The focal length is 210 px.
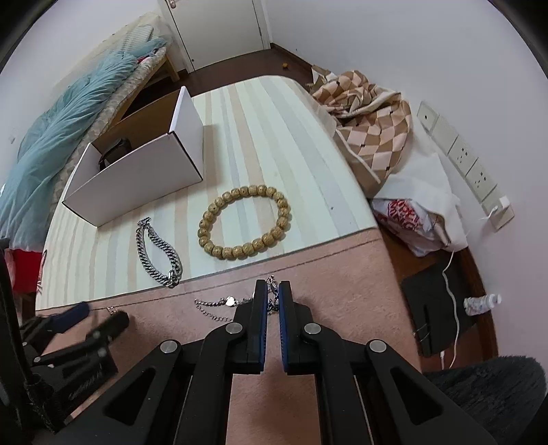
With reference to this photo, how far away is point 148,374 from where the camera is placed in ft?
0.154

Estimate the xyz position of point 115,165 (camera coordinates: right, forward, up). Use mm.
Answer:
(-152, 155, 66)

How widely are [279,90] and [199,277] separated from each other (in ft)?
0.975

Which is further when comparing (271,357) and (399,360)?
(271,357)

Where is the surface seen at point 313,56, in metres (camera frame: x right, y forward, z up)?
(0.269, 1.012, 1.162)

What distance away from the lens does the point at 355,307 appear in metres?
0.137

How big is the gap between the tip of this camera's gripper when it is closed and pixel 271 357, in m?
0.051

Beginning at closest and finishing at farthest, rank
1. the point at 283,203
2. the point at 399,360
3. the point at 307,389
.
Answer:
the point at 399,360 < the point at 307,389 < the point at 283,203

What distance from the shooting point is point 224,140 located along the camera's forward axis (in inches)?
9.48

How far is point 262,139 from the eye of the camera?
229mm

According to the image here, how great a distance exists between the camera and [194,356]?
0.062 meters

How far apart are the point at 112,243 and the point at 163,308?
11.9 cm

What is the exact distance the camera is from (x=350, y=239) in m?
0.160

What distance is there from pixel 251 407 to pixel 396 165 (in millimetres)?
633

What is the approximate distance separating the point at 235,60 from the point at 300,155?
7.226 ft

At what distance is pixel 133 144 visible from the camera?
0.812ft

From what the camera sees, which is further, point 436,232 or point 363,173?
point 363,173

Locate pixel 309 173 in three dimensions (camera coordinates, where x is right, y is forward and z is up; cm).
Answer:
(3.5, 19.5, 5.7)

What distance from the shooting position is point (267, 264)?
0.162 metres

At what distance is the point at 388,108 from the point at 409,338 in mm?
651

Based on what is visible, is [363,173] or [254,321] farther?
[363,173]

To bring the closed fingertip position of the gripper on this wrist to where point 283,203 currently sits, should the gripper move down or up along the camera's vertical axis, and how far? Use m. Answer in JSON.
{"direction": "up", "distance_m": 0.061}

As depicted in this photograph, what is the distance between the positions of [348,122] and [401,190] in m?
0.316

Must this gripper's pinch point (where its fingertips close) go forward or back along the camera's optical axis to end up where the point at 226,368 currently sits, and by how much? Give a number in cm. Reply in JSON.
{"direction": "back", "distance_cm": 7.4}

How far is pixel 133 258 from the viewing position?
18.6 cm

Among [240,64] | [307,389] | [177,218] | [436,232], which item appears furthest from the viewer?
[240,64]

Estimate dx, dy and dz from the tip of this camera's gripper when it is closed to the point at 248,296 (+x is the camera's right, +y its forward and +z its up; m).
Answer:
(-0.019, 0.024, -0.012)
